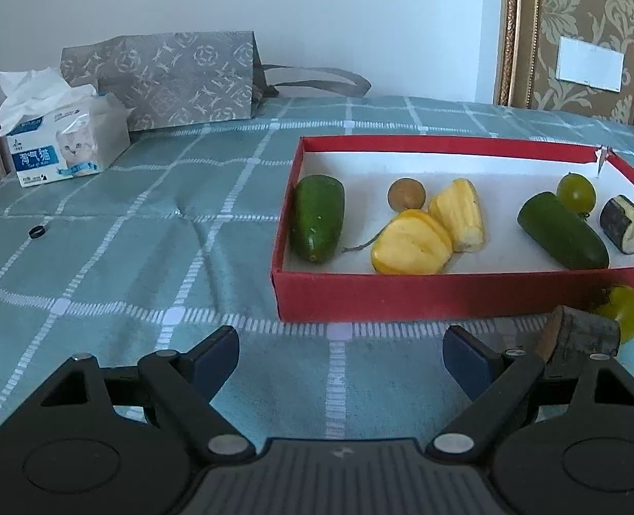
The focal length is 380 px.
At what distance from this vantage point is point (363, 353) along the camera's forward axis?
0.182 m

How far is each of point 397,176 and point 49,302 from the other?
0.294 metres

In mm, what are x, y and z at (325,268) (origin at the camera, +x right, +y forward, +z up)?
(5, 229, -6)

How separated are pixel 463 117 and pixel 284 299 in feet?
1.429

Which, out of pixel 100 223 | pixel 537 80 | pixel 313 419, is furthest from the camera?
pixel 537 80

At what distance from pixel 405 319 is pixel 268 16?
69.8 centimetres

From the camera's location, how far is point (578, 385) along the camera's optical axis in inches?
2.83

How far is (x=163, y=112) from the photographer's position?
1.475ft

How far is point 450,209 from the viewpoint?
0.234 meters

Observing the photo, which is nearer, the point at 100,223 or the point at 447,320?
the point at 447,320

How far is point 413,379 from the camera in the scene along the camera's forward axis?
0.167 meters

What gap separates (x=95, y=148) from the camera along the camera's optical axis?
1.170 ft

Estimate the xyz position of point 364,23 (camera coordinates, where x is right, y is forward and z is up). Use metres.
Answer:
(0.088, 0.651, 0.458)

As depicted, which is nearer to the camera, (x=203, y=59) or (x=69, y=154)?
(x=69, y=154)

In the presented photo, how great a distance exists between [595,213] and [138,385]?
1.144ft

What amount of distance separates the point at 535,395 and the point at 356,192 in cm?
23.9

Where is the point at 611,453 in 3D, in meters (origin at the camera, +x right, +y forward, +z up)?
(0.051, 0.046, -0.036)

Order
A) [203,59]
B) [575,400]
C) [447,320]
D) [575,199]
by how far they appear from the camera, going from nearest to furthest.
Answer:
[575,400] → [447,320] → [575,199] → [203,59]

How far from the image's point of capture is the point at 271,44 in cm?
68.4

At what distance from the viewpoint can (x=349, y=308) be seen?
0.617 ft

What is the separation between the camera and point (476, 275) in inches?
6.72

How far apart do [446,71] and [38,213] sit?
749 millimetres

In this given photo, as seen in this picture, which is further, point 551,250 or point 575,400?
point 551,250
